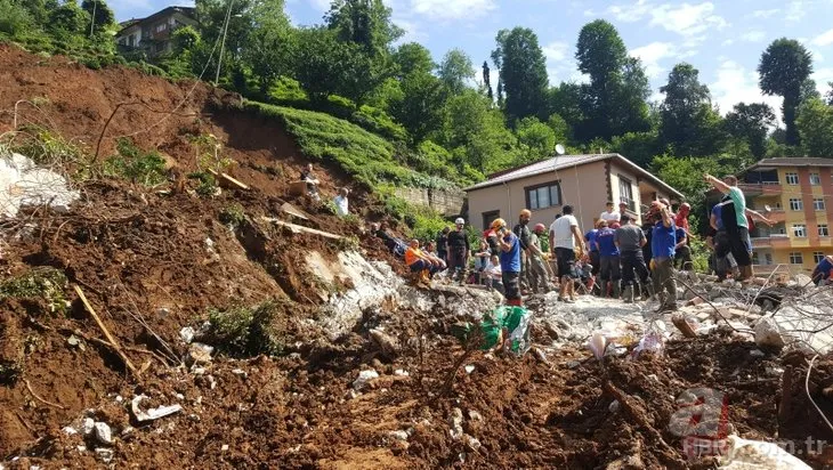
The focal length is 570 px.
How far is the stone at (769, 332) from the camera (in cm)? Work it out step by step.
Endpoints: (767, 316), (767, 348)
True size ≈ 27.6 cm
Apparent size = 348 - 316 = 32 px
Distance = focal length · true size / apparent size = 570 · 27.6 / 32 = 491.6 cm
